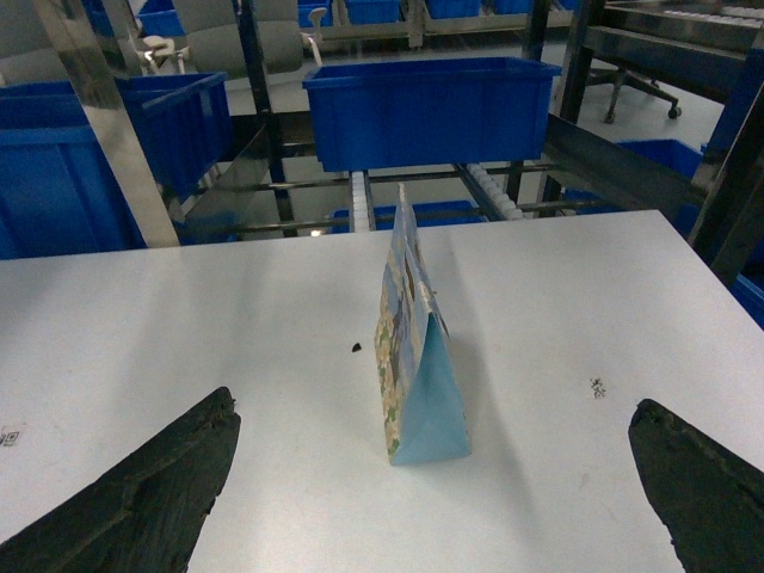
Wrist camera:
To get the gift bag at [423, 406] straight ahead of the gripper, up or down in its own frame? down
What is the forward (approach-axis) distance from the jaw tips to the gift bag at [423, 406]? 149 mm
